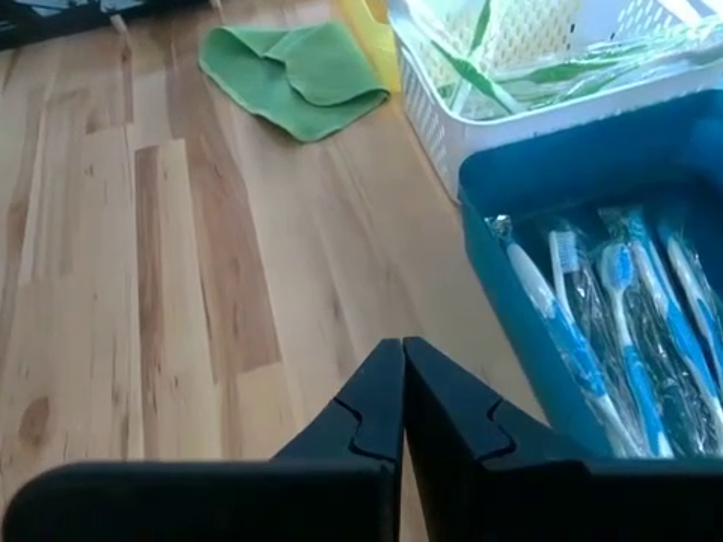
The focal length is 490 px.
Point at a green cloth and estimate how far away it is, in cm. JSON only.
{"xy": [297, 76], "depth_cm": 43.3}
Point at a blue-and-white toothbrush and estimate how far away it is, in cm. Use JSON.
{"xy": [651, 271], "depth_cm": 29.6}
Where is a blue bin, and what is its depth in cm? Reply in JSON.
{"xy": [699, 148], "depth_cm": 31.9}
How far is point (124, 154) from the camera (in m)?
0.41
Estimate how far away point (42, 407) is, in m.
0.30
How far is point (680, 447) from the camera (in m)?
0.24
